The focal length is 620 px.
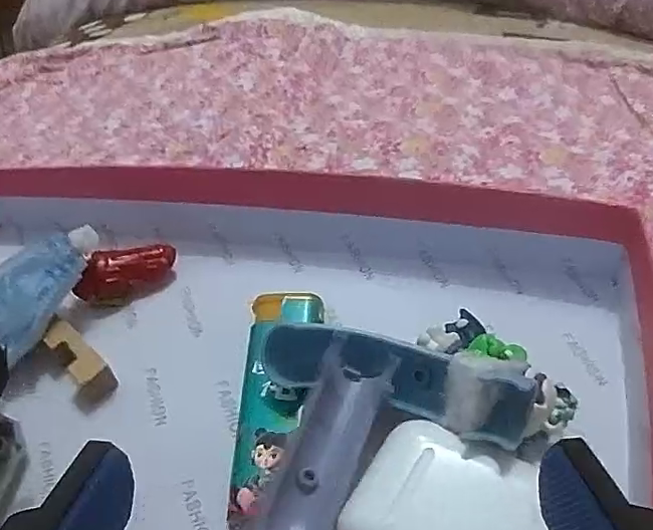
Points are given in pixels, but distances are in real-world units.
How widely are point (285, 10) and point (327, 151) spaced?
24.1cm

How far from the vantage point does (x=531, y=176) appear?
27.3cm

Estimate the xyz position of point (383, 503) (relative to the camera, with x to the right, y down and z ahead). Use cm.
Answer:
(1.3, 5.7, 14.0)

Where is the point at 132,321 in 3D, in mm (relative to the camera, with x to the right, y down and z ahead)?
(-70, 20, 216)

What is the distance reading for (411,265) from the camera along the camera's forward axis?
22.1 centimetres

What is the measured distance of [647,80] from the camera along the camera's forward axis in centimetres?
38.7

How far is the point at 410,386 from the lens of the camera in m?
0.161

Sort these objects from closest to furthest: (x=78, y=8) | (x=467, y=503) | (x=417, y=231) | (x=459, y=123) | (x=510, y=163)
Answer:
(x=467, y=503) < (x=417, y=231) < (x=510, y=163) < (x=459, y=123) < (x=78, y=8)

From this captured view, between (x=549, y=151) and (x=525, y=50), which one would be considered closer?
(x=549, y=151)

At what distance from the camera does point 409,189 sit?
207mm

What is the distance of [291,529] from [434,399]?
5.1 centimetres

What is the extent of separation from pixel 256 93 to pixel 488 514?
1.010ft

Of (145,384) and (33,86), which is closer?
(145,384)

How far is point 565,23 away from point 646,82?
214 millimetres

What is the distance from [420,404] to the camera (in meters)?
0.159

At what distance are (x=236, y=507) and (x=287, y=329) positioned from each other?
0.168 ft

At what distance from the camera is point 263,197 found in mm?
225

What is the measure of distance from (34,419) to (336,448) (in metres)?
0.110

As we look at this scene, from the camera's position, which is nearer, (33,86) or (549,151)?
(549,151)

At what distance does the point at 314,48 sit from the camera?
42.9cm

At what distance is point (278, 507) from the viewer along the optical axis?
135 millimetres

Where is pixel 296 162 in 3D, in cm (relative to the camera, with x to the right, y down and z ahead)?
(-1.4, -5.0, 29.7)

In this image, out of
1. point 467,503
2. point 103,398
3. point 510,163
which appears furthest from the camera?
point 510,163
